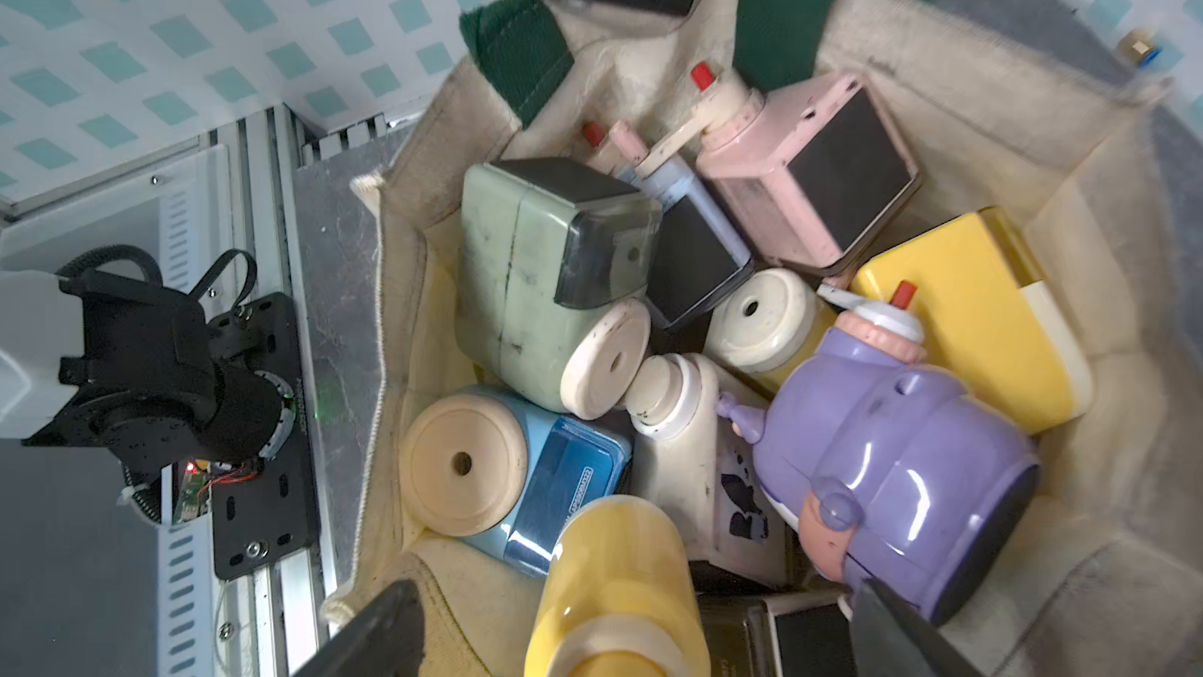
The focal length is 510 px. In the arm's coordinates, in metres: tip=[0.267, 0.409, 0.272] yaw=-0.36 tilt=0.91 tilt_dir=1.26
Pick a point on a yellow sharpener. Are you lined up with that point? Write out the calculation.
Yellow sharpener: pixel (609, 662)
Going straight down, the gripper lands at: (650, 615)
Gap right in the image ≈ -0.010 m
Gap up in the image ≈ -0.008 m
Image right, in the arm's axes = (cos(yaw), sin(yaw)) = (cos(-0.36), sin(-0.36)) = (0.936, -0.352)
Image up, in the arm's axes = (-sin(yaw), cos(yaw)) = (0.352, 0.936)
Move = gap right · image right + gap up · image up = -0.010 · (0.936, -0.352) + (-0.008) · (0.352, 0.936) = (-0.012, -0.004) m
Target = tip + move = (0.267, 0.409) + (-0.012, -0.004) = (0.255, 0.405) m
Distance to move = √((-0.012)² + (-0.004)²) = 0.013 m
Lined up (within 0.02 m)? 0.013 < 0.02, so yes
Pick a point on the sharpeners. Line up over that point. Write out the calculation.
Sharpeners: pixel (529, 284)
Going straight down, the gripper lands at: (650, 615)
Gap right in the image ≈ -0.043 m
Gap up in the image ≈ 0.095 m
Image right, in the arm's axes = (cos(yaw), sin(yaw)) = (cos(-0.36), sin(-0.36)) = (0.936, -0.352)
Image up, in the arm's axes = (-sin(yaw), cos(yaw)) = (0.352, 0.936)
Move = gap right · image right + gap up · image up = -0.043 · (0.936, -0.352) + 0.095 · (0.352, 0.936) = (-0.007, 0.104) m
Target = tip + move = (0.267, 0.409) + (-0.007, 0.104) = (0.260, 0.513) m
Distance to move = √((-0.007)² + 0.104²) = 0.104 m
Already lined up (within 0.02 m)? 0.104 ≥ 0.02, so no
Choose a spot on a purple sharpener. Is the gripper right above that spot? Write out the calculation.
Purple sharpener: pixel (891, 457)
Going straight down, the gripper lands at: (650, 615)
Gap right in the image ≈ 0.070 m
Gap up in the image ≈ 0.039 m
Image right, in the arm's axes = (cos(yaw), sin(yaw)) = (cos(-0.36), sin(-0.36)) = (0.936, -0.352)
Image up, in the arm's axes = (-sin(yaw), cos(yaw)) = (0.352, 0.936)
Move = gap right · image right + gap up · image up = 0.070 · (0.936, -0.352) + 0.039 · (0.352, 0.936) = (0.079, 0.012) m
Target = tip + move = (0.267, 0.409) + (0.079, 0.012) = (0.346, 0.421) m
Distance to move = √(0.079² + 0.012²) = 0.080 m
Lined up (within 0.02 m)? 0.080 ≥ 0.02, so no
